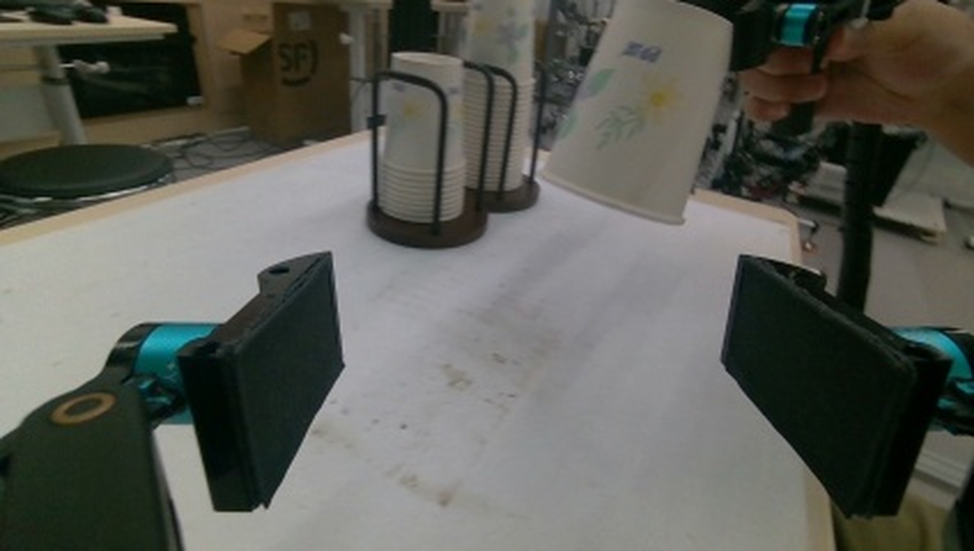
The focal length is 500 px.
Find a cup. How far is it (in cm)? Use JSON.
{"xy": [623, 159], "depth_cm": 19.9}
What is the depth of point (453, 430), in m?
0.242
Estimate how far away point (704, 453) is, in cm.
24.4
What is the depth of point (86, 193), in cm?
93.7
